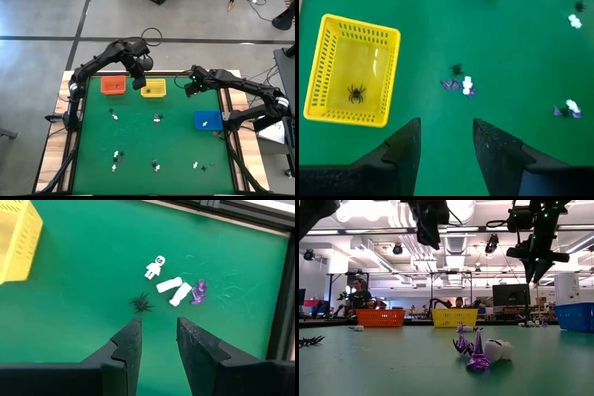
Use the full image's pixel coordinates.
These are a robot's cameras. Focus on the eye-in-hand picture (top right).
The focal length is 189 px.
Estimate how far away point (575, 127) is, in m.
0.442
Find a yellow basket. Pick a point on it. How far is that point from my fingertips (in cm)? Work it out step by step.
Where the fingertips would meet: at (447, 126), depth ≈ 11.0 cm
Yellow basket: at (330, 51), depth ≈ 29.9 cm
Forward = object depth - fingertip depth = 29.9 - 11.0 = 18.9 cm
Right of the fingertips ≈ -17.0 cm
Down from the fingertips ≈ -8.7 cm
Total distance = sqrt(forward^2 + right^2 + down^2) = sqrt(18.9^2 + (-17.0)^2 + (-8.7)^2) = 26.9 cm
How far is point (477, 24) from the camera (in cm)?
39.1
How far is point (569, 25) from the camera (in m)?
0.452
